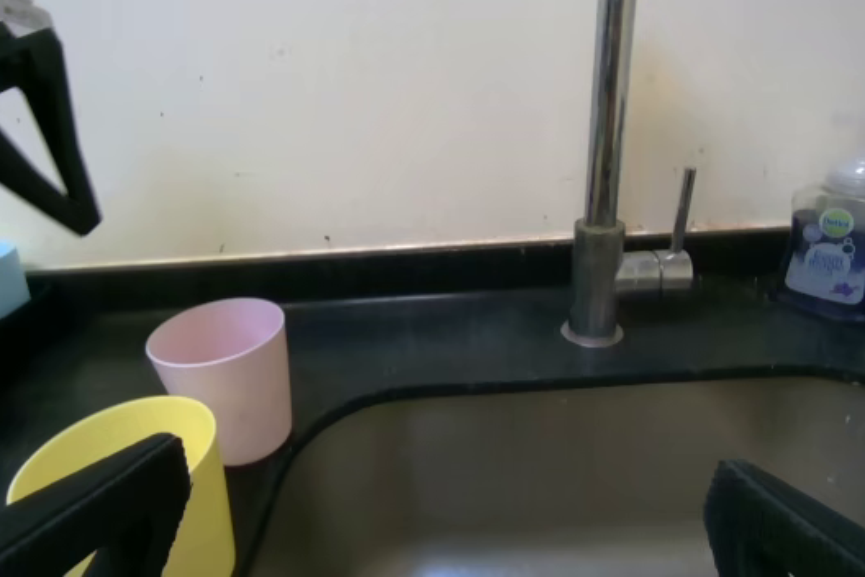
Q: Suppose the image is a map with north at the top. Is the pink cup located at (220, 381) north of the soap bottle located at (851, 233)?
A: No.
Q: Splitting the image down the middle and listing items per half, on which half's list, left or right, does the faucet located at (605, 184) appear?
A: Right.
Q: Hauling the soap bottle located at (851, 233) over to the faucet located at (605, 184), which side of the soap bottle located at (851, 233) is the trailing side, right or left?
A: Right.
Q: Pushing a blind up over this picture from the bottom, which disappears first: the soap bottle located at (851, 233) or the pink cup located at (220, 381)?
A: The pink cup.
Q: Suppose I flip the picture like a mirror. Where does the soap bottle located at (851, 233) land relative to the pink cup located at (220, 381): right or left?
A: Left.
